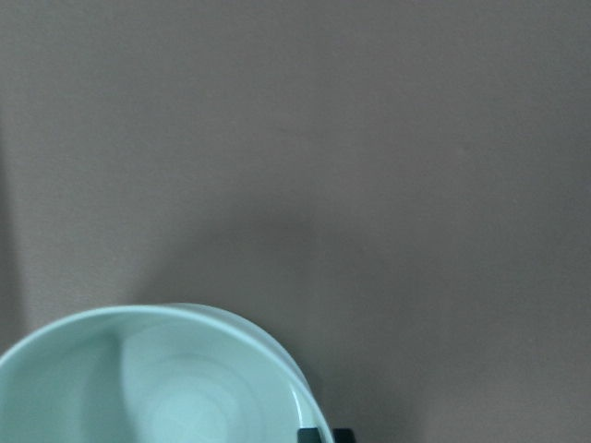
Q: Let me know the depth of pixel [389, 145]. Reply in plain English.
A: Looking through the camera, pixel [389, 145] is about 6.2 in away.
Q: Pixel [426, 359] and pixel [389, 145]: distance? Reply in plain English.
A: In the real scene, pixel [426, 359] and pixel [389, 145] are separated by 3.3 in, point to point.
Q: Can you tell how far pixel [41, 32] is from the camera? Reply in plain English.
A: The z-distance from the camera to pixel [41, 32] is 6.3 in.
Q: How far is pixel [90, 394] from where the picture was taken? Reply in plain English.
A: From the lens, pixel [90, 394] is about 6.7 in away.
Q: Taking 4 in as the threshold, is pixel [426, 359] beyond it from the camera? Write 1 for yes and 0 for no.
A: 1
Q: What's the camera depth reading for pixel [304, 235]? Reply in plain English.
A: The camera is separated from pixel [304, 235] by 6.4 in.
